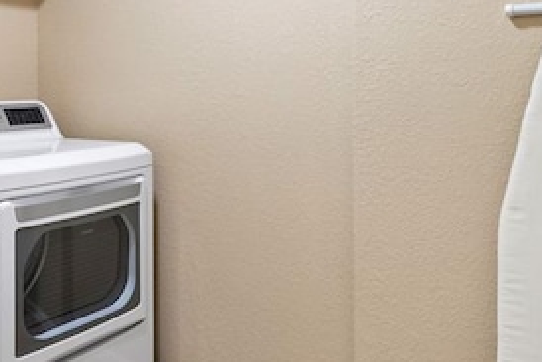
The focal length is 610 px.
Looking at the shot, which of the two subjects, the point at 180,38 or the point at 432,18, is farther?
the point at 180,38

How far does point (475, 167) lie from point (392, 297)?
1.51 ft

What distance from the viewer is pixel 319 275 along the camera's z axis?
2.14 metres

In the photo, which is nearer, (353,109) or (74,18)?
(353,109)

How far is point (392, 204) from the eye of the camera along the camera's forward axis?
70.0 inches

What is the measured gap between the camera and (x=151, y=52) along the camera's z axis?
7.88 feet

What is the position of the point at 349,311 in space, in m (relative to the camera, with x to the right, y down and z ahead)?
(0.26, 0.42, 2.09)

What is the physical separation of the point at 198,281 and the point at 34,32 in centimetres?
137

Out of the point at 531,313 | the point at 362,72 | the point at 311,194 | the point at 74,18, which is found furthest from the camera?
the point at 74,18

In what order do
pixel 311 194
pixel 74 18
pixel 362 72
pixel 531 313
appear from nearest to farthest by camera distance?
pixel 531 313
pixel 362 72
pixel 311 194
pixel 74 18

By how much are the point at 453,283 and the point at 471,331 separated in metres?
0.13

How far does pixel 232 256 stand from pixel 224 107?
21.7 inches

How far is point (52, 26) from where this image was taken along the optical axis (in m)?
2.70

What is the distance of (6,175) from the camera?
1785mm

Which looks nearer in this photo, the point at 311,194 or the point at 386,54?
the point at 386,54

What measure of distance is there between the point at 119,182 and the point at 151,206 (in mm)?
201

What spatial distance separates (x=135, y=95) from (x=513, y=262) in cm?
160

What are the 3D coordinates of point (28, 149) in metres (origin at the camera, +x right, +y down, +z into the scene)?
(-0.85, -0.12, 2.19)

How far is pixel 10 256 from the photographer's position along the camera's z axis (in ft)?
5.98

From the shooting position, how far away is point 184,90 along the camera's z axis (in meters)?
2.34

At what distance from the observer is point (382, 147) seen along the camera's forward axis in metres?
1.77

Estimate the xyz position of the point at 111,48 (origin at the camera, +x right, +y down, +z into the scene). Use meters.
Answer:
(-0.66, -0.56, 2.51)

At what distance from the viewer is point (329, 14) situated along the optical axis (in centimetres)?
198
